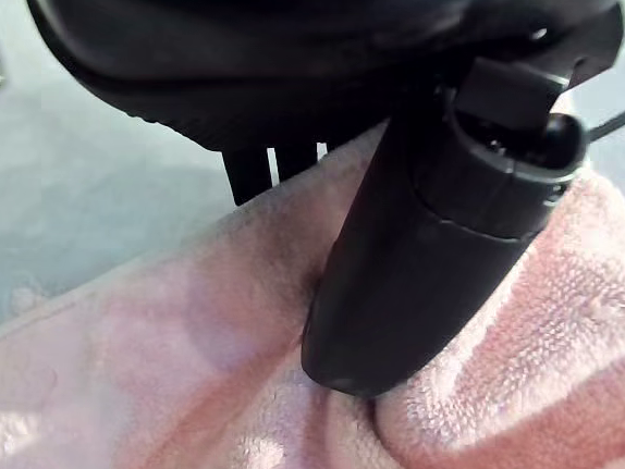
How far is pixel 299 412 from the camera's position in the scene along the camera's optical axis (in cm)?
8.2

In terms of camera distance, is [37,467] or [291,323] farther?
[37,467]

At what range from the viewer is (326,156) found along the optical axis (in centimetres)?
8.4

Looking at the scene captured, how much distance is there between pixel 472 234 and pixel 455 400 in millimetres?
40

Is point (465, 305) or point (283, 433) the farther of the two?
point (283, 433)

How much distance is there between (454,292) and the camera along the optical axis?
58 millimetres

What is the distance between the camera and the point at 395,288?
61 millimetres

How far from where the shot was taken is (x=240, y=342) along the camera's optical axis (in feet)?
0.323

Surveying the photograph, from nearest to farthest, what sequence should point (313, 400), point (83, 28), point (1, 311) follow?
point (83, 28)
point (313, 400)
point (1, 311)

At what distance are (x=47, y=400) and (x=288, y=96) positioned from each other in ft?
0.433

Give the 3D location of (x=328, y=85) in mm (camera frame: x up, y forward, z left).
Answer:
(27, 60, -3)

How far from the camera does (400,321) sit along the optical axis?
0.207ft

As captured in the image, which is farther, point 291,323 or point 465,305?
point 291,323

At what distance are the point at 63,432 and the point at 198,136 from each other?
0.112m

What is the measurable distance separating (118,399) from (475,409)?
4.20 inches

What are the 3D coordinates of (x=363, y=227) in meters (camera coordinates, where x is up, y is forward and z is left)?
(0.001, 0.063, -0.010)

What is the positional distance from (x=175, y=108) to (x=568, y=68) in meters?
0.068

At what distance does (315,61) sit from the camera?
0.054m

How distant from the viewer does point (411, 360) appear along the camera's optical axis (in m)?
0.066

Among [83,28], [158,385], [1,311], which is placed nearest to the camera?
[83,28]

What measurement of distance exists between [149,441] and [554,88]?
13.3 cm

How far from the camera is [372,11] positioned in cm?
4.7

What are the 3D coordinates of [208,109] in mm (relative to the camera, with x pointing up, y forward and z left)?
(24, 66, 20)
